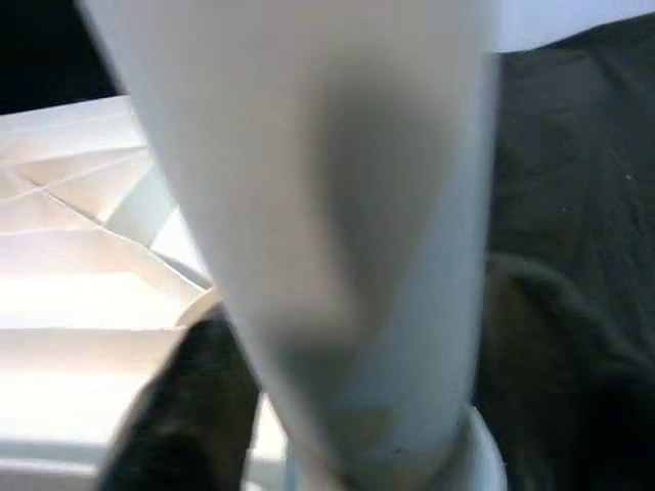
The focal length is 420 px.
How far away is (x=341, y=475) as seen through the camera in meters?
0.07

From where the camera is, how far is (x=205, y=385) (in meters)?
0.06

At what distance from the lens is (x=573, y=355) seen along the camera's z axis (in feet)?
0.21

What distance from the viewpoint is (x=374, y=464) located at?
66 millimetres
